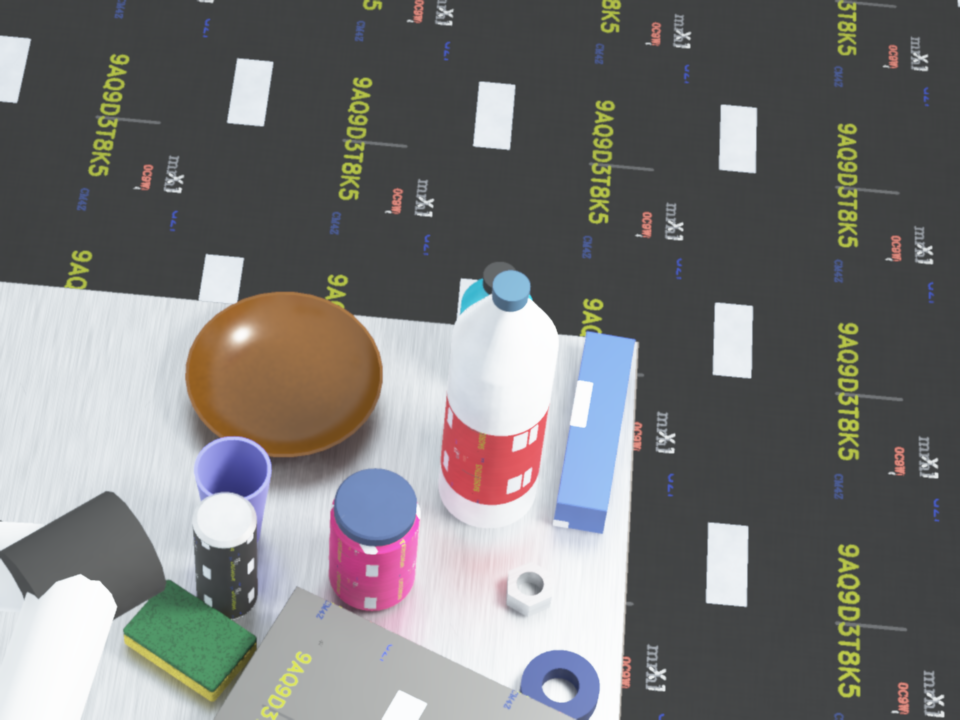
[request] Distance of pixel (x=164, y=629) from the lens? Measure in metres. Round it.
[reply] 2.3
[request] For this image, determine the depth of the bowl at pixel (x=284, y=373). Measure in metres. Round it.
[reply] 2.5
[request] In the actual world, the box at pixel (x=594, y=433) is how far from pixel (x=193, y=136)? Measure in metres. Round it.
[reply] 1.4
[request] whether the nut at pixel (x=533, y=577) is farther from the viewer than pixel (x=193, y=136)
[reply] No
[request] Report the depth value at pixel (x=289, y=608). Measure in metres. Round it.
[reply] 2.3
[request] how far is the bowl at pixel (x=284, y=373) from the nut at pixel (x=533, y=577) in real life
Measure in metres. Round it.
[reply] 0.3
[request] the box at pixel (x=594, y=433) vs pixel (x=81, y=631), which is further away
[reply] box at pixel (x=594, y=433)
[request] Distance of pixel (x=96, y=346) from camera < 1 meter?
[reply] No
